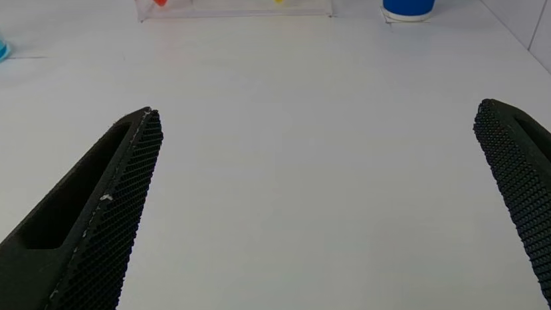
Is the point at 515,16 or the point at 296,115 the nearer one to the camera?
the point at 296,115

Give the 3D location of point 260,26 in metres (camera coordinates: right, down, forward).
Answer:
(-0.017, -0.150, 0.497)

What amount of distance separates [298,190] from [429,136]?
11.9 cm

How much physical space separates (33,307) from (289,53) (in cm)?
40.2

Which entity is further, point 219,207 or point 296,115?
point 296,115

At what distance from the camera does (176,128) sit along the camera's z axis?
0.355 meters

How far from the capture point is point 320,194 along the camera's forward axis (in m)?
0.293

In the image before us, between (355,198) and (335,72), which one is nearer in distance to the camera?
(355,198)

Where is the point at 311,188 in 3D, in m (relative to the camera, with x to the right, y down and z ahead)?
(0.025, 0.023, 0.298)

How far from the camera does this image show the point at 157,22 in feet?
1.692

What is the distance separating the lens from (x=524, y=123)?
0.106 metres

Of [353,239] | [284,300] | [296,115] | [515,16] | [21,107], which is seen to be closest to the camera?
[284,300]

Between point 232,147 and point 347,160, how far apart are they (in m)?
0.088

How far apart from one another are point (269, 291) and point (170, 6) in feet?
1.357

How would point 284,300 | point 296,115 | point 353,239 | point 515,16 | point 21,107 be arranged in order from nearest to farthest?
1. point 284,300
2. point 353,239
3. point 296,115
4. point 21,107
5. point 515,16

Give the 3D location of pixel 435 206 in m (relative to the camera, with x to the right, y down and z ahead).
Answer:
(0.104, 0.033, 0.281)

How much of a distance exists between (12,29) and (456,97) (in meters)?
0.506

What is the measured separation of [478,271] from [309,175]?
0.399ft

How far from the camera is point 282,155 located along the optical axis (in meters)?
0.324

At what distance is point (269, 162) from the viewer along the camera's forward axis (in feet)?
1.048

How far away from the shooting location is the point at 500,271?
242 mm

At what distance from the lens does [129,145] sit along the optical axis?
4.16 inches

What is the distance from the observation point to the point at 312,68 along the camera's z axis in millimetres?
421
